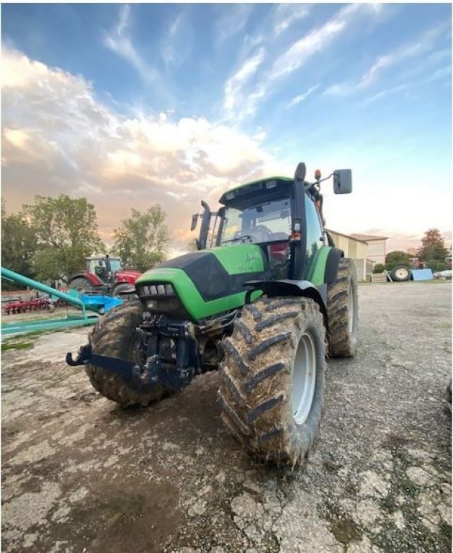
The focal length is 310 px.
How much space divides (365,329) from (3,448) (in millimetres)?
6004

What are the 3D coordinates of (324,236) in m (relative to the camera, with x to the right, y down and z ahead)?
(1.41, -0.58, 4.43)

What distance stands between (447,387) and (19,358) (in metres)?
6.52

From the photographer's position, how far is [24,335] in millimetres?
8008

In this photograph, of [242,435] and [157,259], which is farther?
[157,259]

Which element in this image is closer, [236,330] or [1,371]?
[236,330]

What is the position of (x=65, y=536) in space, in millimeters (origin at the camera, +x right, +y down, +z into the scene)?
(-888, 1429, 1687)

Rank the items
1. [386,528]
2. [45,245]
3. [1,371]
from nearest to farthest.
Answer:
[386,528] → [1,371] → [45,245]

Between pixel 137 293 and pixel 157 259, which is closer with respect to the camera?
pixel 137 293

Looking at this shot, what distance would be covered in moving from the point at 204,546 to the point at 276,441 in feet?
2.03

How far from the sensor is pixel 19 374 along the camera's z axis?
15.6 feet

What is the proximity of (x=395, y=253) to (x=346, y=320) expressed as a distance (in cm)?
5097

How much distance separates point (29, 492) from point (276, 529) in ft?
5.43

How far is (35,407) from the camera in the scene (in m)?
3.46

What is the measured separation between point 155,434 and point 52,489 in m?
0.80

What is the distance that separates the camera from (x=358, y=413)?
277 cm

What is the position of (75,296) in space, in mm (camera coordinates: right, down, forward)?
(-4249, 556, 8609)

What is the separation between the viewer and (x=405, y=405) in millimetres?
2867

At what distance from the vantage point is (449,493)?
180cm

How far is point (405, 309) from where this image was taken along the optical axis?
8656 mm

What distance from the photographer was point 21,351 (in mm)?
6211

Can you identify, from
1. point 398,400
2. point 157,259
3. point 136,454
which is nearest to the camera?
point 136,454

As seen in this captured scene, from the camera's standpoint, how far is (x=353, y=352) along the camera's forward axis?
14.0 ft
